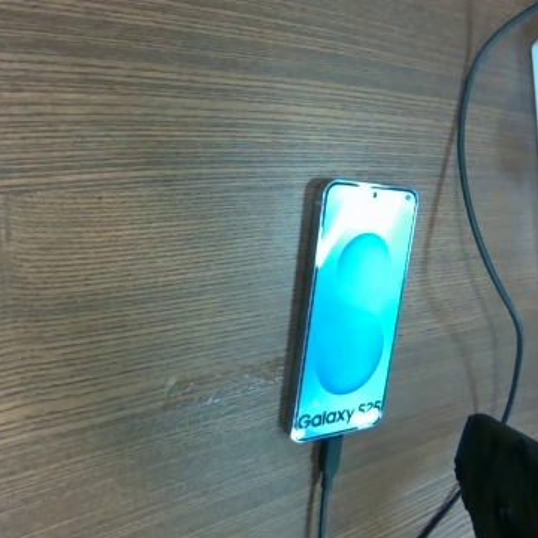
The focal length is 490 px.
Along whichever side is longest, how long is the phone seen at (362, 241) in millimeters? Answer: 145 mm
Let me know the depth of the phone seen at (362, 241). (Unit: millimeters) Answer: 263 mm
